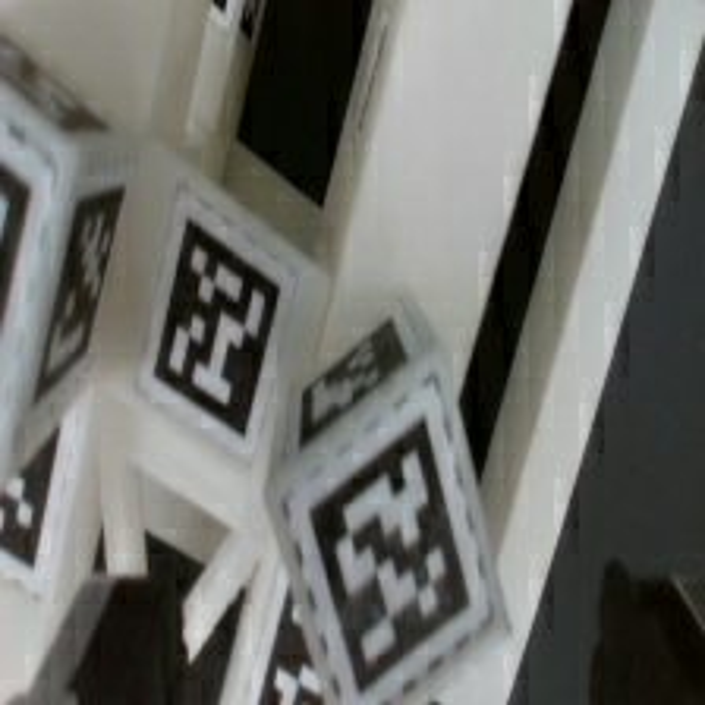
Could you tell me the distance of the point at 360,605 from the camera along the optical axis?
0.240ft

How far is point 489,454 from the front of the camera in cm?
22.0

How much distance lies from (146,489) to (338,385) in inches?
4.49

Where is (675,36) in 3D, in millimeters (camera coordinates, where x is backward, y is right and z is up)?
(-166, 106, 58)

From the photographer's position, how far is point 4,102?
0.201 feet

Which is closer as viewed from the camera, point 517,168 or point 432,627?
point 432,627

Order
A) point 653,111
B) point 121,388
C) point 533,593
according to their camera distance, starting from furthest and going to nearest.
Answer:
1. point 533,593
2. point 653,111
3. point 121,388

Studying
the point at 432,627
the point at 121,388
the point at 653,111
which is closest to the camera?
the point at 432,627

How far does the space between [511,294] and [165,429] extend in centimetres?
15.5

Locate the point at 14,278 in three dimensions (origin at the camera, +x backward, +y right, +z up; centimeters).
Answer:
(-6.4, -4.4, 0.5)

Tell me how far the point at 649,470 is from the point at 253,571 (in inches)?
7.53

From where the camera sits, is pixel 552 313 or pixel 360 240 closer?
pixel 360 240

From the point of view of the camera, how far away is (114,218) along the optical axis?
0.084m

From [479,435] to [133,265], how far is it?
162 mm

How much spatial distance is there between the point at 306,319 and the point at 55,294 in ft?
0.136

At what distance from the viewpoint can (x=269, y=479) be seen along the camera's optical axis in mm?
71

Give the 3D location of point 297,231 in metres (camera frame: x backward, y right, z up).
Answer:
(-0.184, -0.022, 0.024)

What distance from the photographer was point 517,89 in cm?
9.4

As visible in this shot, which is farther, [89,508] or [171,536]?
[171,536]

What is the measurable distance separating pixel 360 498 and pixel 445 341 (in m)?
0.034

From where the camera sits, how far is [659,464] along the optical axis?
0.224 metres

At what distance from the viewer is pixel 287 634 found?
0.104m

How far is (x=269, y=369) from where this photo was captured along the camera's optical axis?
0.316 feet
